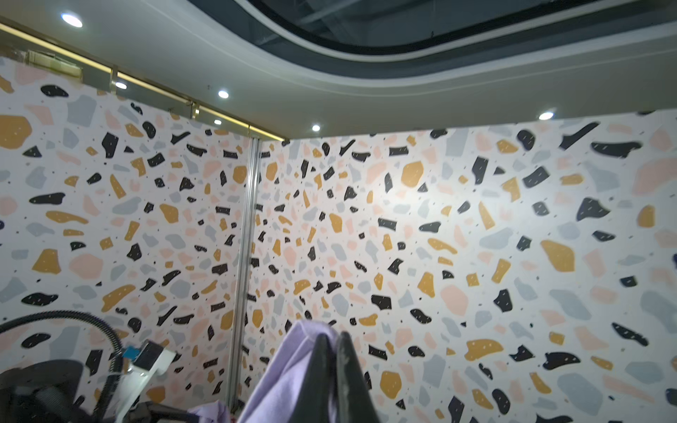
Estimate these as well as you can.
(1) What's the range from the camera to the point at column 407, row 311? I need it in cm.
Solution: The depth is 58.8 cm.
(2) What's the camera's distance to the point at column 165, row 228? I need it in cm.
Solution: It's roughly 69.2 cm from the lens.
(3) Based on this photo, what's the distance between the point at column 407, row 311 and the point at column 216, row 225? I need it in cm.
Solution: Around 65.1 cm, point to point.
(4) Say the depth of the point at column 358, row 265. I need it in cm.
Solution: I'd say 66.6 cm.
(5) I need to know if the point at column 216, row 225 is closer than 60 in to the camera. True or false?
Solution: true
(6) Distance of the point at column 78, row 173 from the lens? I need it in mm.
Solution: 545 mm or so.
